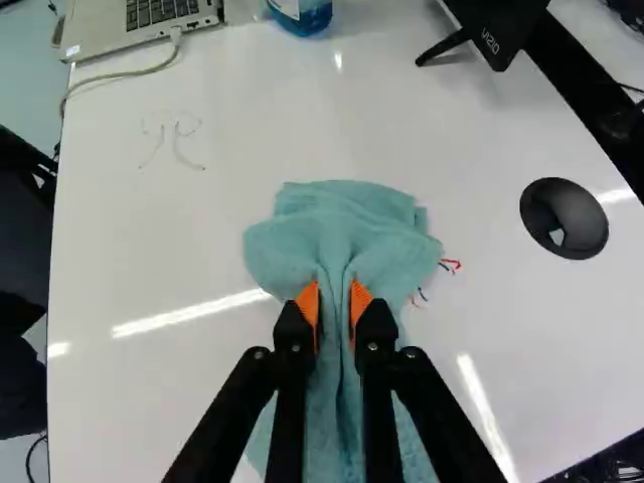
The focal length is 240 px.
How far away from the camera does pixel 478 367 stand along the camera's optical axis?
7.78 inches

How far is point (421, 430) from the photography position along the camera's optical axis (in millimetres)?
107

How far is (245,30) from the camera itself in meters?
0.33

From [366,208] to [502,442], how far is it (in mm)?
218

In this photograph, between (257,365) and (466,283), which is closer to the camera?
(257,365)

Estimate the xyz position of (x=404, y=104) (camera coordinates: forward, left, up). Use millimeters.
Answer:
(285, -87, 175)

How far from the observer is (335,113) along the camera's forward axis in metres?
0.28

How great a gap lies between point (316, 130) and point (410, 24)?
0.23 m

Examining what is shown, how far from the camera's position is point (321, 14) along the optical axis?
303 millimetres

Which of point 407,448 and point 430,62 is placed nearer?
point 407,448

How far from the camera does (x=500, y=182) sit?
25.1cm

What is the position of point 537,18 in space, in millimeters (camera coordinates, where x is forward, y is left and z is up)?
(198, -180, 202)

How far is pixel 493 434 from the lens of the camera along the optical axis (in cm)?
18.3

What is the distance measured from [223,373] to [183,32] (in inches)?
17.37

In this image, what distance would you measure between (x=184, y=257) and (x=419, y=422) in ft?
0.75

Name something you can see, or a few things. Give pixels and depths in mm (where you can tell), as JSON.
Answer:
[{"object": "towel", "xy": [348, 225], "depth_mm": 214}, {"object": "white worktop", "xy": [121, 253], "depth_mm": 231}, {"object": "bottle", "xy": [301, 15], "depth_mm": 295}, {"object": "laptop", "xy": [141, 23], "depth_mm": 317}, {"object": "cord", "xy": [112, 75]}]

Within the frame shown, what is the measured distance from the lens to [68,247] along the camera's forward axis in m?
0.23

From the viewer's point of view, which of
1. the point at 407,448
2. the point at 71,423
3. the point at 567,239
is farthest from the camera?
the point at 567,239
